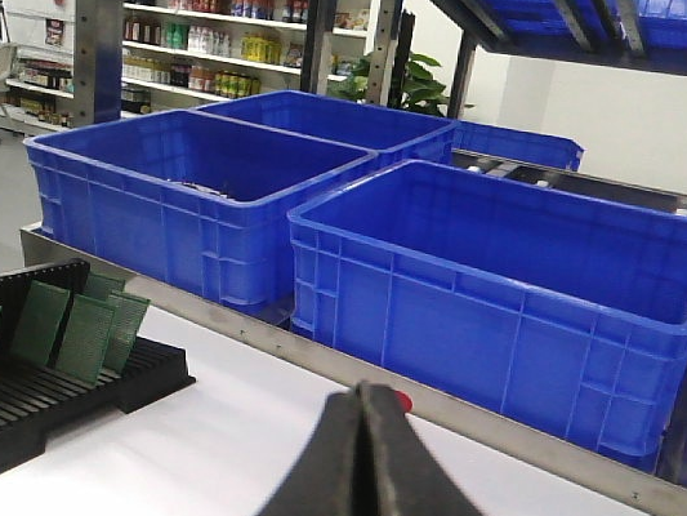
**In terms of distance to the camera, which is greater: point (228, 395) or point (494, 262)?**
point (494, 262)

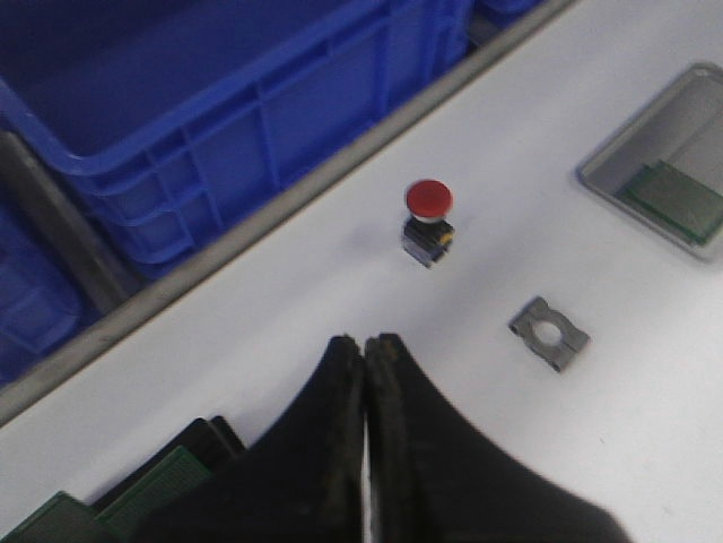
**In terms of distance to the camera, which is greater: point (247, 441) or point (532, 179)?**
point (532, 179)

